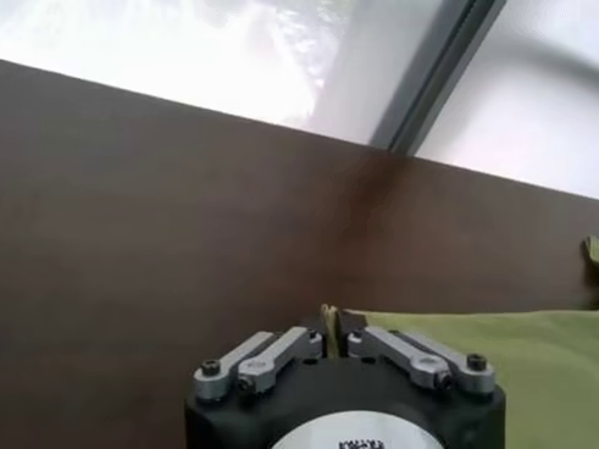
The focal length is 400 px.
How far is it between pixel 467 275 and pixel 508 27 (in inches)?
18.21

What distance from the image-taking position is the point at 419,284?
0.963ft

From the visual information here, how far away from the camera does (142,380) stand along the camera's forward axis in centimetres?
17.8

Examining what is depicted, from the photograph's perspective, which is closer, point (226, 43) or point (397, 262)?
point (397, 262)

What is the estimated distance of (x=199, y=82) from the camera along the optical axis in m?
0.515

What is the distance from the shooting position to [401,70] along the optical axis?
57.4 centimetres

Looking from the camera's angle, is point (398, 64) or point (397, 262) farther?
point (398, 64)

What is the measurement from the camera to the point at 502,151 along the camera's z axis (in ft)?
2.512

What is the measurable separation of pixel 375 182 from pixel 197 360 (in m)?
0.251

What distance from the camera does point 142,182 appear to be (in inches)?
10.72

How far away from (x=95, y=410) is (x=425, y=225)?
0.287 meters

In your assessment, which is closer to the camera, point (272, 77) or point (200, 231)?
point (200, 231)

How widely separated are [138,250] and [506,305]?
10.78 inches

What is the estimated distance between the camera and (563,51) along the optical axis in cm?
63.8

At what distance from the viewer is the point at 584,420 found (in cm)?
25.7

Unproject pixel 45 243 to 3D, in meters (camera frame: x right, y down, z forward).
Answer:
(-0.132, 0.010, 0.212)

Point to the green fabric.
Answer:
(497, 365)

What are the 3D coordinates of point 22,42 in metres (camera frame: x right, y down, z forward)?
(-0.295, -0.194, 0.437)
